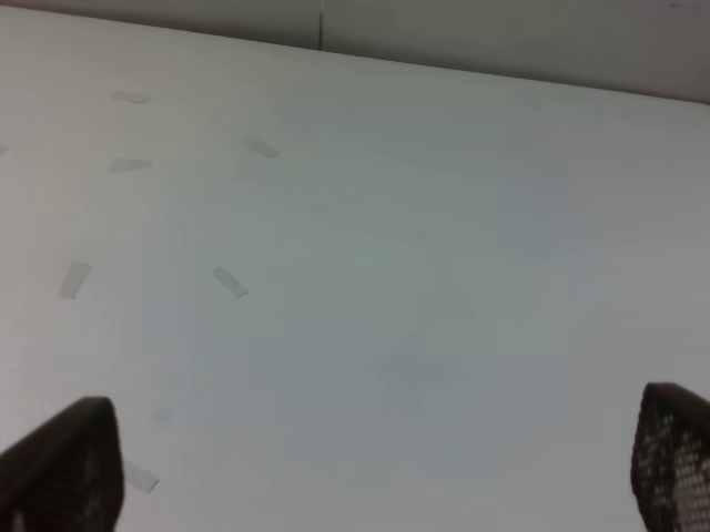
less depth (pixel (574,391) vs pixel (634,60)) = pixel (574,391)
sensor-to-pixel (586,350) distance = 448 mm
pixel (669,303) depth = 485 mm
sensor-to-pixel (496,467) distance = 386 mm
